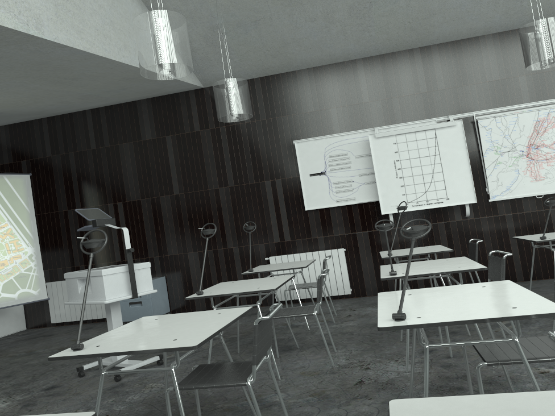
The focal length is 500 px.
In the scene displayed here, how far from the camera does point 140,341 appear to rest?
2.32 metres

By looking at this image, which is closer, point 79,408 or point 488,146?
point 79,408

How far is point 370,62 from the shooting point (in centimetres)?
695

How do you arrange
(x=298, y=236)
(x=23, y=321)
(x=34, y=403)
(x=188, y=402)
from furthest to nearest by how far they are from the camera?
1. (x=23, y=321)
2. (x=298, y=236)
3. (x=34, y=403)
4. (x=188, y=402)

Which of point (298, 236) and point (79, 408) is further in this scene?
point (298, 236)

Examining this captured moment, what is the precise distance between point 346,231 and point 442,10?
9.99ft

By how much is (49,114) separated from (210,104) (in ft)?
8.16

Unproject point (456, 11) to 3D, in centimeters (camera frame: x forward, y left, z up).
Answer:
(620, -221, 243)

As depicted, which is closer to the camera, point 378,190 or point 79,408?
point 79,408

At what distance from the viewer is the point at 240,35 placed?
6358 mm

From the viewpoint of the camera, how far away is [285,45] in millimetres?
6609

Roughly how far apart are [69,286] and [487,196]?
5.09m

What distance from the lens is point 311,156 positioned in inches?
275

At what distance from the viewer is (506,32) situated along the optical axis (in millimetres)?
6619

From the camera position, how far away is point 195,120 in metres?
7.40

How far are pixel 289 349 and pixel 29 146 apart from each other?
5.73 meters

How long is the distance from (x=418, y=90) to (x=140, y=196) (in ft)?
14.0

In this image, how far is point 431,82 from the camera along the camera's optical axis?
22.2 ft

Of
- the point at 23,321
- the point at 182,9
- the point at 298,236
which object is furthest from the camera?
the point at 23,321

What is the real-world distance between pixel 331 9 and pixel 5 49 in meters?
3.69

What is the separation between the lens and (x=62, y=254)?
25.5 feet

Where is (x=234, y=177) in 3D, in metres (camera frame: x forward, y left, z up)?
(7.24, 0.62, 0.45)

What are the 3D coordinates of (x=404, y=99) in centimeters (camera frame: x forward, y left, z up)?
(683, -171, 148)
